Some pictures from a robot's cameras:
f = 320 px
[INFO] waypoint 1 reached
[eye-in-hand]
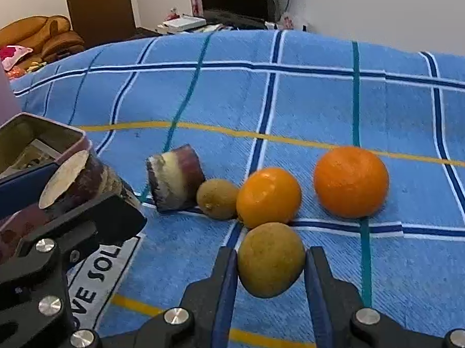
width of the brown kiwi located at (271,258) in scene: 2.5 cm
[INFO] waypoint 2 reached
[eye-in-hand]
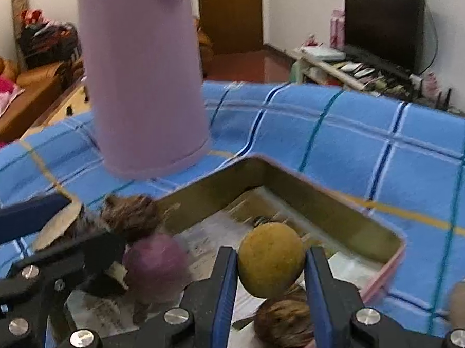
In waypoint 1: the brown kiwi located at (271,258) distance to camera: 10.9 cm
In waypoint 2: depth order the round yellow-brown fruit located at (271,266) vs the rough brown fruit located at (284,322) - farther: the rough brown fruit
